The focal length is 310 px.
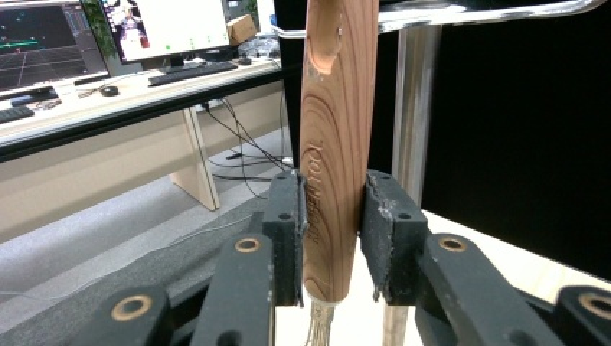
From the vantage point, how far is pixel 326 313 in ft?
0.394

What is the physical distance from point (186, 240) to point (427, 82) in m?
1.446

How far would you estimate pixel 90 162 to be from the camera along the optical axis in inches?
45.35

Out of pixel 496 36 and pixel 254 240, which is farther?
pixel 496 36

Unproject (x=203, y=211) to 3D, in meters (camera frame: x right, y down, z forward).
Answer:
(-0.514, 0.199, 1.601)

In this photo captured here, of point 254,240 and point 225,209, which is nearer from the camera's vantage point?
point 254,240

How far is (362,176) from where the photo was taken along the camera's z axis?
0.096 meters

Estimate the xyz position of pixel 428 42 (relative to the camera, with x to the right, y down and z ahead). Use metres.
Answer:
(0.053, -0.055, 0.133)

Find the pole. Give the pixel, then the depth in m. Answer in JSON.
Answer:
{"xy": [412, 108], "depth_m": 0.144}

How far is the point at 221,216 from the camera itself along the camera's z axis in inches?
60.98

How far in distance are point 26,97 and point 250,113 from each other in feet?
2.908

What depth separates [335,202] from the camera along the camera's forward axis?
9.6 cm

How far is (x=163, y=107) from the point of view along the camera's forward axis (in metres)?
0.892

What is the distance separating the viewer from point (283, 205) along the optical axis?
8.4cm

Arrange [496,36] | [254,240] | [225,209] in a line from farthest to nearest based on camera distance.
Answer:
[225,209] → [496,36] → [254,240]

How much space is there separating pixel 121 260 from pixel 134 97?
2.265 ft

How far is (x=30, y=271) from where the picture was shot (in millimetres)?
1278

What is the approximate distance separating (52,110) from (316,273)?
1.292m
